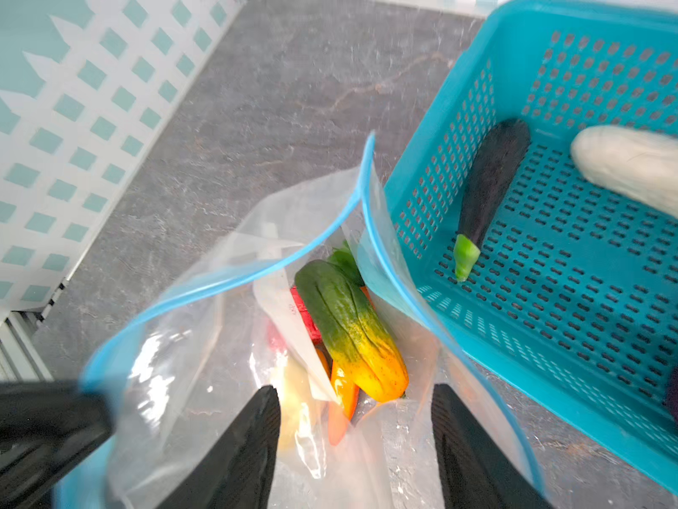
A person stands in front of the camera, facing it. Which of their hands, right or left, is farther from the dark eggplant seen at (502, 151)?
right
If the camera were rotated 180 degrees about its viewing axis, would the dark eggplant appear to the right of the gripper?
no
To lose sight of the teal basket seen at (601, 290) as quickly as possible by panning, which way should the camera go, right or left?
left
